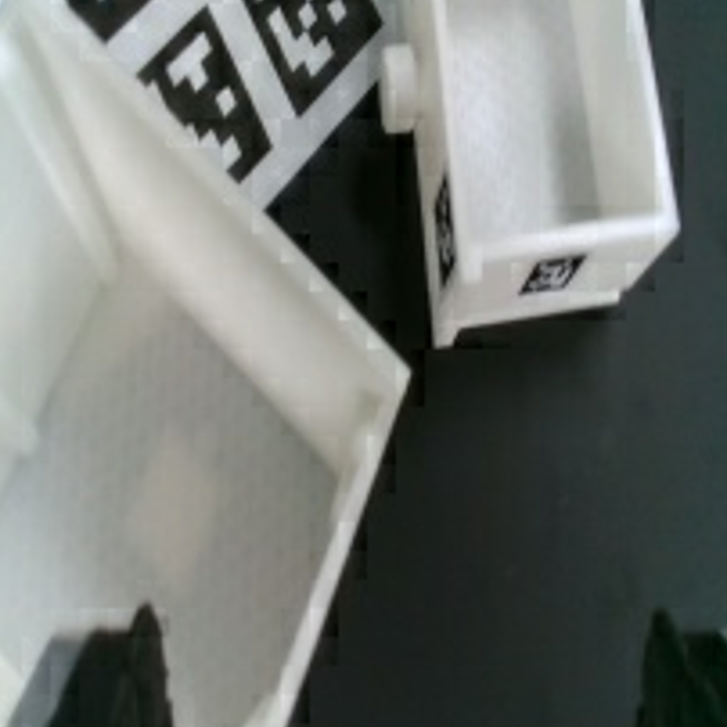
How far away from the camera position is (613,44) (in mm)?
237

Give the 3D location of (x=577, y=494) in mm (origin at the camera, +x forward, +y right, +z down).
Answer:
(235, 89, 31)

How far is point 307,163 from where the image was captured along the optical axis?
0.805ft

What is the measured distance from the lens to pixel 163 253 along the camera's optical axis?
21.4cm

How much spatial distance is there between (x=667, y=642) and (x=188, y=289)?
0.594 feet

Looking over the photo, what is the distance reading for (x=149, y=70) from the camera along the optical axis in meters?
0.24

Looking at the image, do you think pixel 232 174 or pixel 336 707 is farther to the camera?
pixel 232 174

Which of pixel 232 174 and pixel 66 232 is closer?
pixel 66 232

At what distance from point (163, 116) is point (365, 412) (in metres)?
0.06

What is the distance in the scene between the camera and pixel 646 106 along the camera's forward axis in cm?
21.9

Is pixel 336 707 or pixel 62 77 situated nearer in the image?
pixel 62 77

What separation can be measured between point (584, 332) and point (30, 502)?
22.4cm

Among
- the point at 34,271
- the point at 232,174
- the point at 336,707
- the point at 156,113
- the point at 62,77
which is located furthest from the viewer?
the point at 232,174

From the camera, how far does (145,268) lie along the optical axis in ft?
0.74

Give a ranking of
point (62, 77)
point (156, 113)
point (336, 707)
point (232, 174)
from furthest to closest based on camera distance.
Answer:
point (232, 174), point (336, 707), point (62, 77), point (156, 113)

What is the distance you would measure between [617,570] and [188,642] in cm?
16.9

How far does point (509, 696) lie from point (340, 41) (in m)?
0.17

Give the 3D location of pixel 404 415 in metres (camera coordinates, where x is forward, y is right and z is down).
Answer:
(0.232, 0.017, 0.012)

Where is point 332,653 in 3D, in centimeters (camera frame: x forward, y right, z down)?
(21.3, -1.1, 6.1)

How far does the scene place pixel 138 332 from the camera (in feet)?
0.73

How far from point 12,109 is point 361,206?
0.427 feet

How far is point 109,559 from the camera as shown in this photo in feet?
0.69

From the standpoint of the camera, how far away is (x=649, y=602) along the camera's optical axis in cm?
23.1
